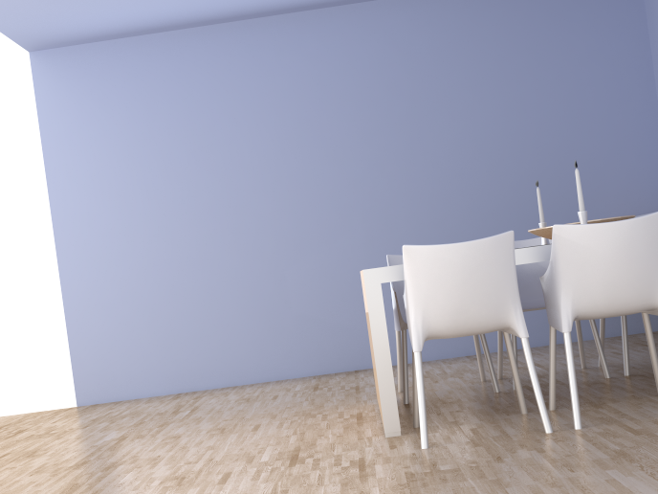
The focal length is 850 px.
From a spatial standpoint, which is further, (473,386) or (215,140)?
(215,140)

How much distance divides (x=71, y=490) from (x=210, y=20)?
3966 millimetres

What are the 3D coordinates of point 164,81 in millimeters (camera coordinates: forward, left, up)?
(6390, 1237, 1234)

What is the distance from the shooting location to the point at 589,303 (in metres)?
3.36

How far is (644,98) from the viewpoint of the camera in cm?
629

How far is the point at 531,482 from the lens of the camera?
257 cm

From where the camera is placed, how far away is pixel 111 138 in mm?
6385

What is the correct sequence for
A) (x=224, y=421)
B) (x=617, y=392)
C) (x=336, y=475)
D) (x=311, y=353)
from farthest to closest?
(x=311, y=353) → (x=224, y=421) → (x=617, y=392) → (x=336, y=475)

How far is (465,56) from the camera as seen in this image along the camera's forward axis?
6.34 meters

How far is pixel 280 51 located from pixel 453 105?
1347 mm

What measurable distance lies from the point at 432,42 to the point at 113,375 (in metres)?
3.44

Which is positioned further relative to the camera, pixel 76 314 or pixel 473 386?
pixel 76 314

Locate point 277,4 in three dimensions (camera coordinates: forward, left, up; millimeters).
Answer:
(6148, 368, 1733)

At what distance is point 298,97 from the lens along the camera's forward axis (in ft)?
20.9

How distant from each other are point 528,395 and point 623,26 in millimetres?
3392

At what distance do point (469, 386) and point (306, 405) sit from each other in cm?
93

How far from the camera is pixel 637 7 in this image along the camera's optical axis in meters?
6.32

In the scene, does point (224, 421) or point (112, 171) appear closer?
point (224, 421)

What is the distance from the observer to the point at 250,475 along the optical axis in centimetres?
318

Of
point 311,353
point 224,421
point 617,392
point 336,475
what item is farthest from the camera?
point 311,353

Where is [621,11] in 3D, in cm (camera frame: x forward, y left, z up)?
(632, -213, 172)

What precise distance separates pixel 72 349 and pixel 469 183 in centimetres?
322

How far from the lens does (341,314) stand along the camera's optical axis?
6.30m
